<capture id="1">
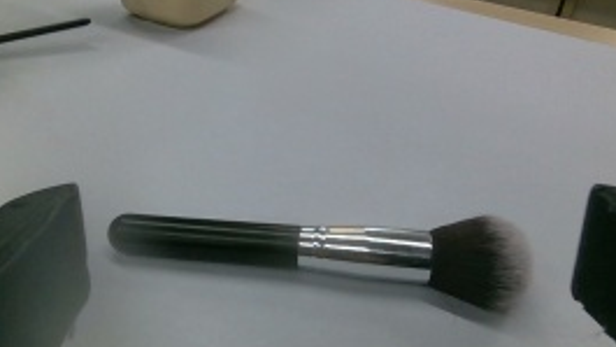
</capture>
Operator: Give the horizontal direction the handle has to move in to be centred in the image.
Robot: right
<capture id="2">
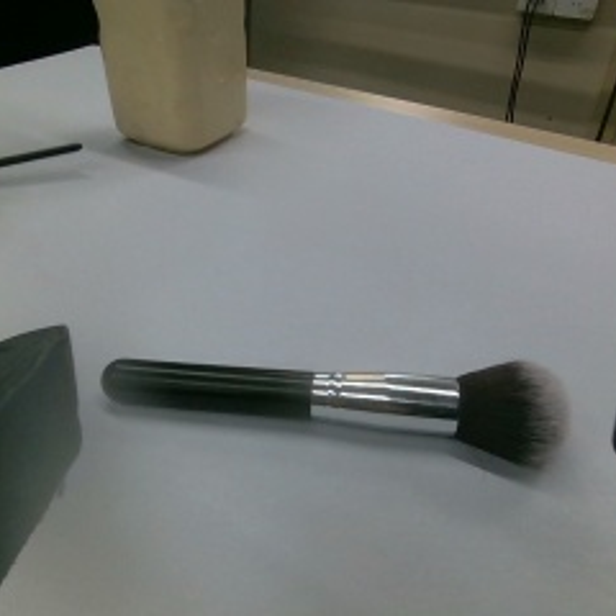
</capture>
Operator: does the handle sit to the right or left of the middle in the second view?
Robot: left
